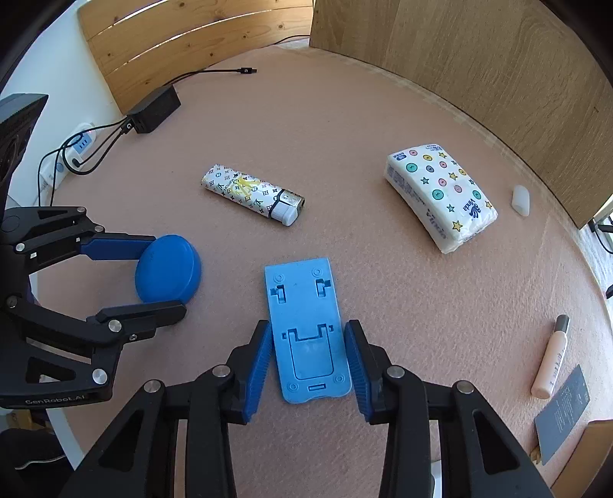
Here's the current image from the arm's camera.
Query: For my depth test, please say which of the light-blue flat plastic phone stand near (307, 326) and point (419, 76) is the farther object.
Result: point (419, 76)
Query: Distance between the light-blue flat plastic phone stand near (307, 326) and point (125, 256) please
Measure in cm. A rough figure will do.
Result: 13 cm
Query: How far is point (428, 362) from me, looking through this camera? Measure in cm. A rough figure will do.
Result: 12 cm
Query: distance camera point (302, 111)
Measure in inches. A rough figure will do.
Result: 8 in
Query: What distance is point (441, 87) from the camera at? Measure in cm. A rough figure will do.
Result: 22 cm
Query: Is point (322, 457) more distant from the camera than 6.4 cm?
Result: yes
